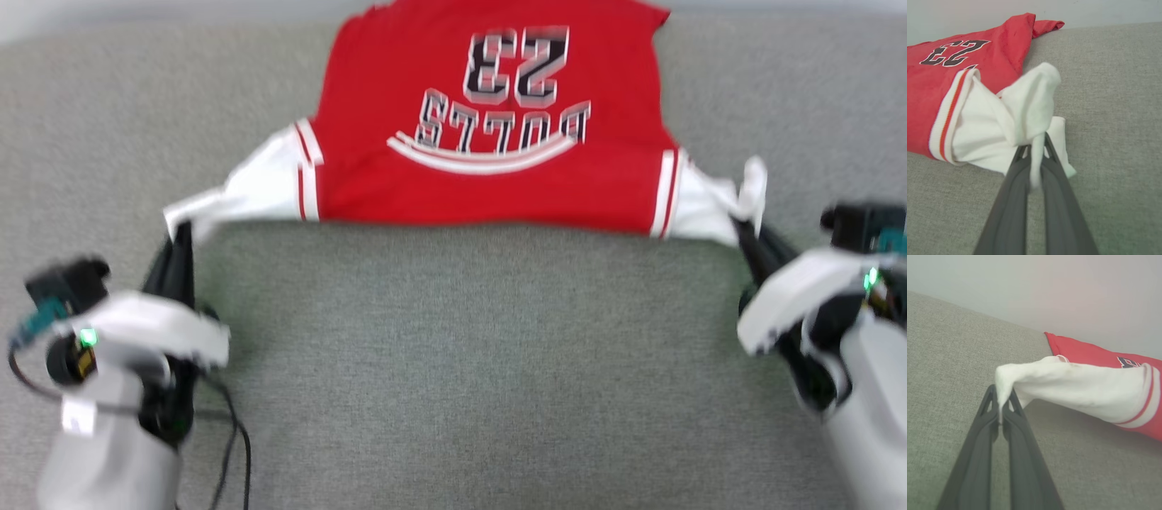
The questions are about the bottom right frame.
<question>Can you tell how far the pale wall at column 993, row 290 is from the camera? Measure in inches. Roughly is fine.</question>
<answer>16 in</answer>
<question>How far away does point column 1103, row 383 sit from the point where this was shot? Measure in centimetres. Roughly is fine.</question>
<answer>12 cm</answer>
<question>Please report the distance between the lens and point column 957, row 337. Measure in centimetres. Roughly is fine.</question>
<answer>21 cm</answer>
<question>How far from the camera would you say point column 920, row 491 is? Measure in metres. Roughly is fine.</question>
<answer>0.09 m</answer>
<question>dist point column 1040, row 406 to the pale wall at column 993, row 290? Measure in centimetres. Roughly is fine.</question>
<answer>35 cm</answer>
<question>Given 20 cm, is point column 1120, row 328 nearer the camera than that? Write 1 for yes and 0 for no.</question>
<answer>0</answer>
